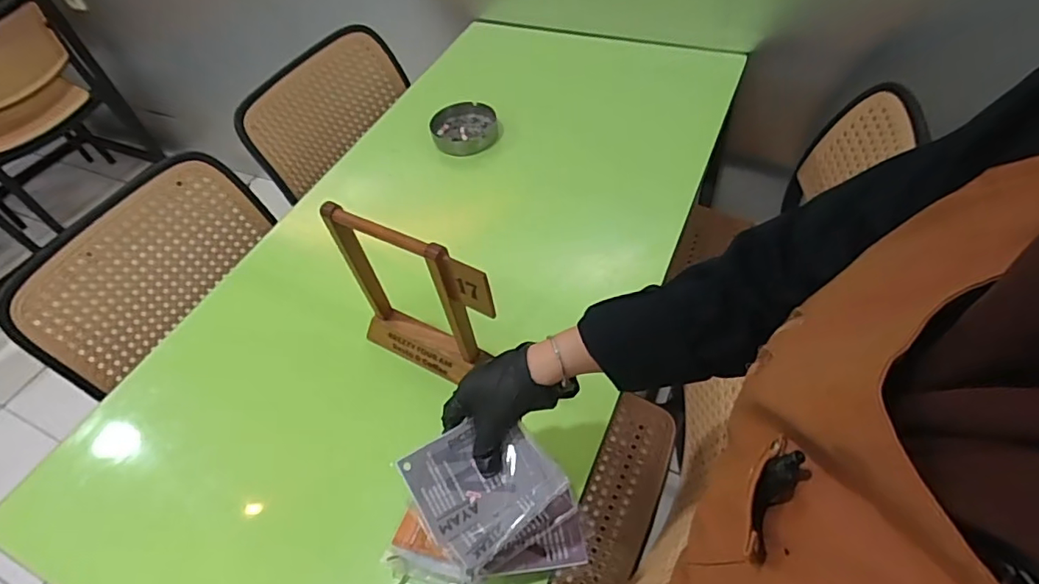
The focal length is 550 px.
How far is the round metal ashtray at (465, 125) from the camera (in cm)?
96.1
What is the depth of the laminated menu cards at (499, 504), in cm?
50.7
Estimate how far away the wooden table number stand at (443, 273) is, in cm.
59.6
